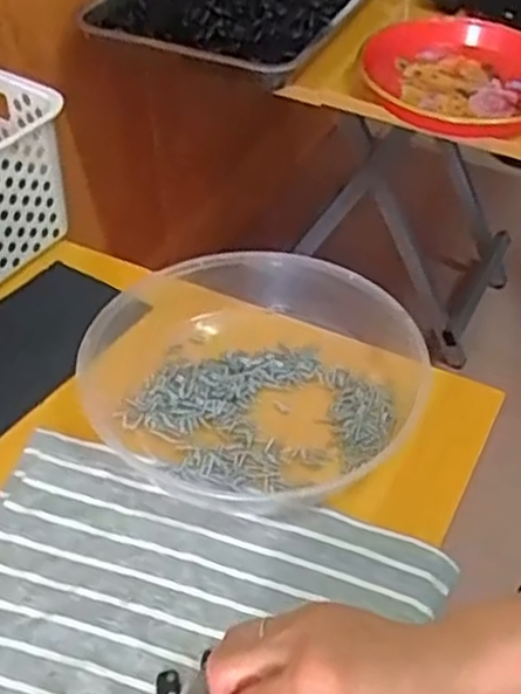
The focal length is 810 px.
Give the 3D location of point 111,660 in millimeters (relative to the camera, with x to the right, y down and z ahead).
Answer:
(-81, 173, 437)

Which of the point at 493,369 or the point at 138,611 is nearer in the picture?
the point at 138,611

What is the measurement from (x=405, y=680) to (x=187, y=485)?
21.3cm

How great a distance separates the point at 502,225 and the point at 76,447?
1115mm

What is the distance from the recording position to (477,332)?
59.10 inches

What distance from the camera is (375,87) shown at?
0.855 meters

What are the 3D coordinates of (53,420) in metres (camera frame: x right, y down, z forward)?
(-0.137, 0.052, 0.553)

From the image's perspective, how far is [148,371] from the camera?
1.969 feet

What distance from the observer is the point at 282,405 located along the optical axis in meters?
0.570

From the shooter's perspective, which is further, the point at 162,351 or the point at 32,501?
the point at 162,351

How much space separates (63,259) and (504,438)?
0.719 meters

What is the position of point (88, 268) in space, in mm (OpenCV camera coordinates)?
(-138, -61, 688)

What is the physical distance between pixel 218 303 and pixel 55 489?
0.207m

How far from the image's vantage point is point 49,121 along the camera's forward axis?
638 millimetres

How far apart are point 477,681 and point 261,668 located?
0.102 m

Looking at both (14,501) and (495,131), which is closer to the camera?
(14,501)

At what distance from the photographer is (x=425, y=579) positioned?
0.464 m

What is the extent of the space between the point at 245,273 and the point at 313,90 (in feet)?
1.119

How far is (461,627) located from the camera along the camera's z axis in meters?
0.380

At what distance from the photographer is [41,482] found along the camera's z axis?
524 mm

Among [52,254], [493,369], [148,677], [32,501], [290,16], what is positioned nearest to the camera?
[148,677]

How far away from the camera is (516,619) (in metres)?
0.377

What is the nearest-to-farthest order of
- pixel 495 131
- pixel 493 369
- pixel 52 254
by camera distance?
1. pixel 52 254
2. pixel 495 131
3. pixel 493 369
